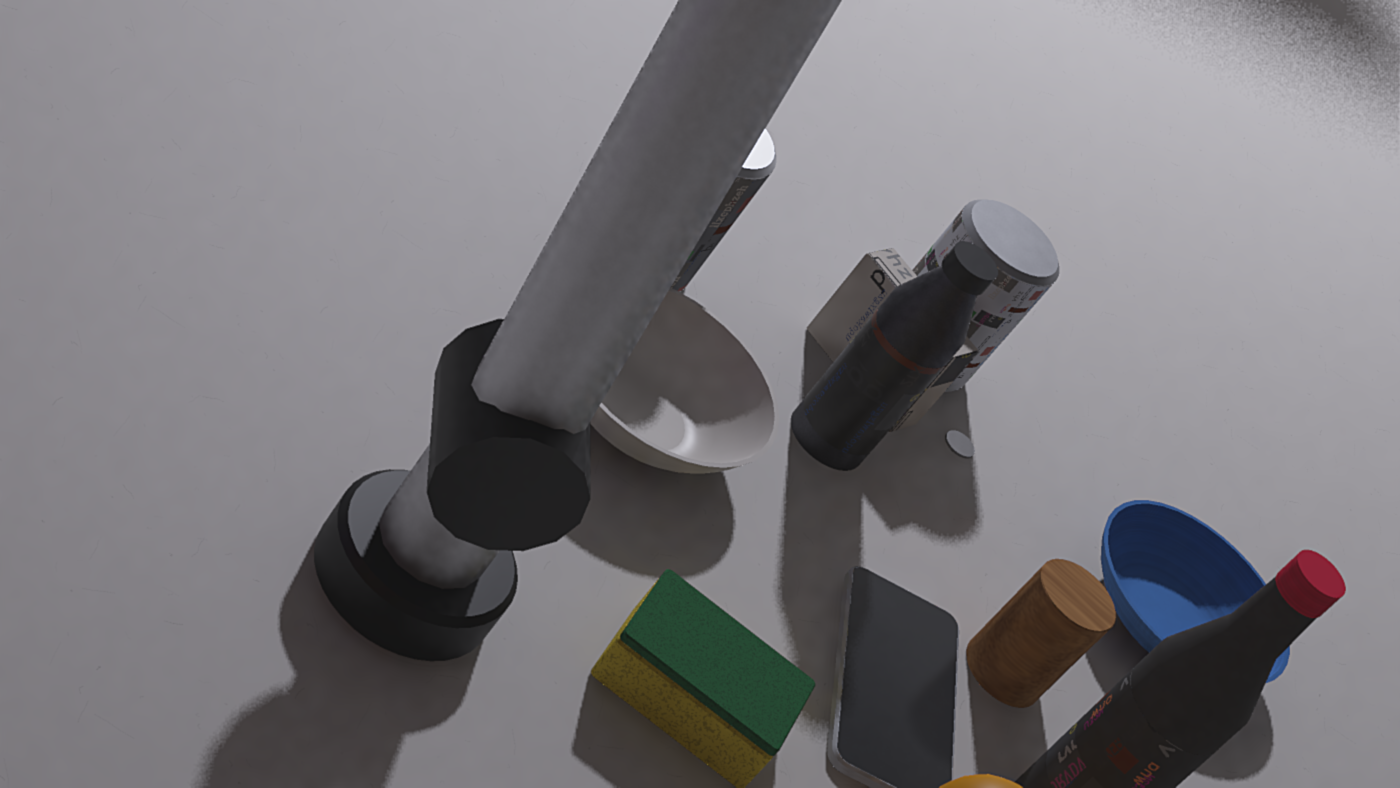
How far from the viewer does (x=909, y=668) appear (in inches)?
53.50

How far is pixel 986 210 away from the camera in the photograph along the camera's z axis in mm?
1540

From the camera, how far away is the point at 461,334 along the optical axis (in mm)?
1147

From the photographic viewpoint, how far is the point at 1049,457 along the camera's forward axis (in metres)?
1.60

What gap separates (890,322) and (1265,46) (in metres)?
1.00

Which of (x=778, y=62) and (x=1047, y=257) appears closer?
(x=778, y=62)

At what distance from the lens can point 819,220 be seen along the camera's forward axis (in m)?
1.65

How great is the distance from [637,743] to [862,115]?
0.69 metres

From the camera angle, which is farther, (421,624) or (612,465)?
(612,465)

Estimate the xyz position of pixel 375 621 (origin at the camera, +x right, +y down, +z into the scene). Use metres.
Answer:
(-0.154, 0.108, 1.157)

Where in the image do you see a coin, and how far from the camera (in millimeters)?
(959, 444), 1548 millimeters

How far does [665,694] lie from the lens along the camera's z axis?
1220 mm

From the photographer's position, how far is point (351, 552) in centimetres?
115.5

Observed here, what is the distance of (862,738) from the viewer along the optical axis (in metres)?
1.30

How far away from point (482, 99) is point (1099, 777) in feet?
1.89

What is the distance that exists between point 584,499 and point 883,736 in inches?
11.09

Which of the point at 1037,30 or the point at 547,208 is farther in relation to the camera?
the point at 1037,30

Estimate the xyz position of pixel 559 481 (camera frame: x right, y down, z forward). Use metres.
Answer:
(-0.064, 0.040, 1.104)
